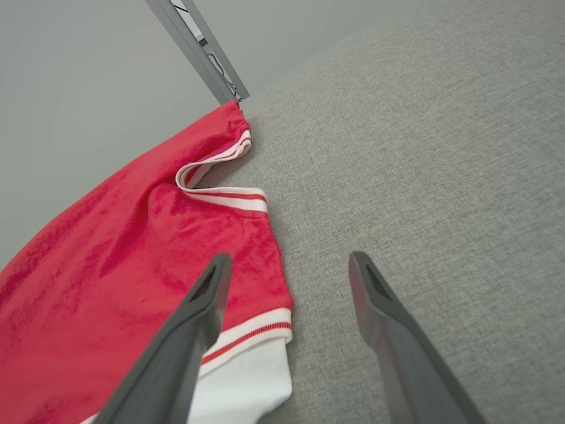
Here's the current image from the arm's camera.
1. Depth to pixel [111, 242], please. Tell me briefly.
From where the picture was taken, pixel [111, 242] is about 231 millimeters away.
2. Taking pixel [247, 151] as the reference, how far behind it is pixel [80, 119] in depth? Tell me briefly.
The distance from the camera to pixel [80, 119] exceeds that to pixel [247, 151] by 380 millimeters.
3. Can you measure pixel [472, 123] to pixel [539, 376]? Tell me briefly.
The vector from pixel [472, 123] to pixel [539, 376] has a length of 132 millimeters.
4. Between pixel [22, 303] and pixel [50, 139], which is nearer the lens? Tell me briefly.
Between pixel [50, 139] and pixel [22, 303], the one closer to the camera is pixel [22, 303].
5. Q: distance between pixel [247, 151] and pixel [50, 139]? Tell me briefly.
Pixel [50, 139] lies at a distance from pixel [247, 151] of about 626 millimeters.
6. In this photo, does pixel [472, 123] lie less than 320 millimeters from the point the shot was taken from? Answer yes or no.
yes
